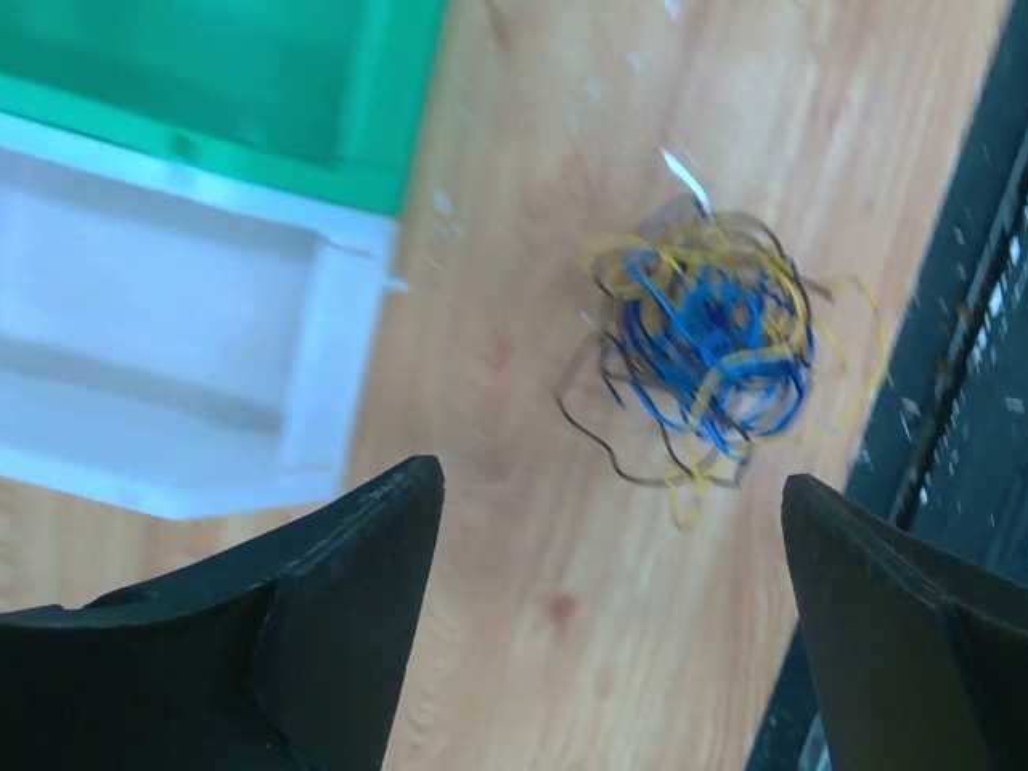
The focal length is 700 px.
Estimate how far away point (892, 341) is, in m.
0.317
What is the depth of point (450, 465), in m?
0.323
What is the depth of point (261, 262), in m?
0.300
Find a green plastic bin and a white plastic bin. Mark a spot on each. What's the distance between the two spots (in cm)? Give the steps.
Green plastic bin: pixel (262, 89), depth ≈ 28.4 cm
White plastic bin: pixel (153, 293), depth ≈ 30.1 cm
Gap in the image plane ≈ 9.9 cm
Depth gap = 30.1 - 28.4 = 1.7 cm
Total distance = √(gap in the image plane² + depth gap²) = √(9.9² + 1.7²) = 10.0 cm
